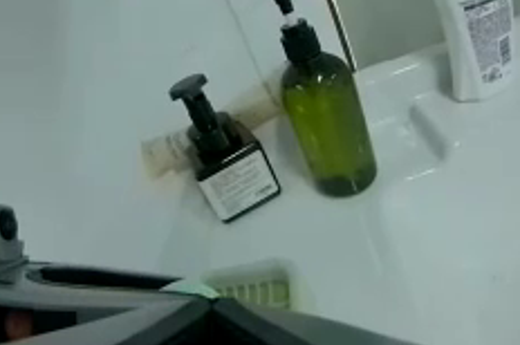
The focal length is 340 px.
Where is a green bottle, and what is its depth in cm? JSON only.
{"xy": [319, 99], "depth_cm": 24.5}
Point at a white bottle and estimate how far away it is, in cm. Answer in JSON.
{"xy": [474, 1], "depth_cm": 22.4}
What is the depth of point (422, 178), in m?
0.258
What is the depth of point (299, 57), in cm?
24.0
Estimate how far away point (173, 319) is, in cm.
9.0
